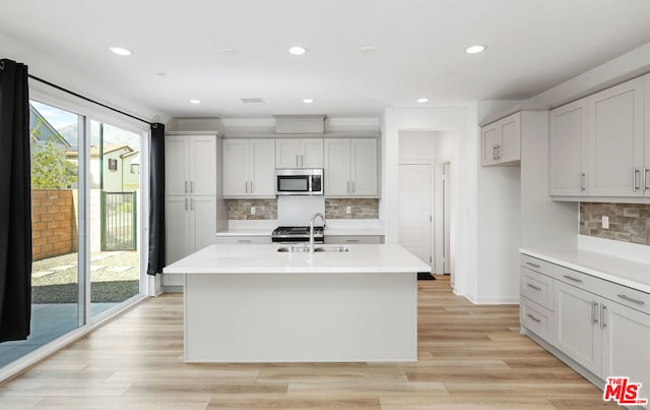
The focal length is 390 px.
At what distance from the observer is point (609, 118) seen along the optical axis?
300cm

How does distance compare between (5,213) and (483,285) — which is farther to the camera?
(483,285)

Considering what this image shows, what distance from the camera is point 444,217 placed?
6.55 meters

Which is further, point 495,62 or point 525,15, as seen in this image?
point 495,62

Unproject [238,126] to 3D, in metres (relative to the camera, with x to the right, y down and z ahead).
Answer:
(-1.34, -1.21, 6.00)

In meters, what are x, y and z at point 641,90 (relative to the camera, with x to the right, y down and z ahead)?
(2.19, -0.80, 2.69)

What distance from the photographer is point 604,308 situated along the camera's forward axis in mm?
2609

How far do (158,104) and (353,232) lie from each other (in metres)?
3.05

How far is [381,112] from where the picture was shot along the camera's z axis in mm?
5473

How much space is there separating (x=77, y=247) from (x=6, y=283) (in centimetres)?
109

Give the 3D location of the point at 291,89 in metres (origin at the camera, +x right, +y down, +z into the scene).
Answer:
(-0.36, -1.27, 4.25)

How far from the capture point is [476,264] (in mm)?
4855

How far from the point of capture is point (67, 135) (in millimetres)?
3664

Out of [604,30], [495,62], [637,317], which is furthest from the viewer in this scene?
[495,62]

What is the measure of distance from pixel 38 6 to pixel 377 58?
7.85 feet

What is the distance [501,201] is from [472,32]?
2.62m

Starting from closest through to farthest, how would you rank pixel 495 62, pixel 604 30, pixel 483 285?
pixel 604 30, pixel 495 62, pixel 483 285

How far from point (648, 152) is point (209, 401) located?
342 centimetres

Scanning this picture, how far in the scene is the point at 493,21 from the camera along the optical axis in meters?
2.61

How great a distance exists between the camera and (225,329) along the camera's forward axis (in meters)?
3.16

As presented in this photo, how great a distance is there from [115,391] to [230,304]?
3.14 ft

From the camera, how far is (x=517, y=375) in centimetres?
291

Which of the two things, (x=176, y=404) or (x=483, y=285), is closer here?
(x=176, y=404)
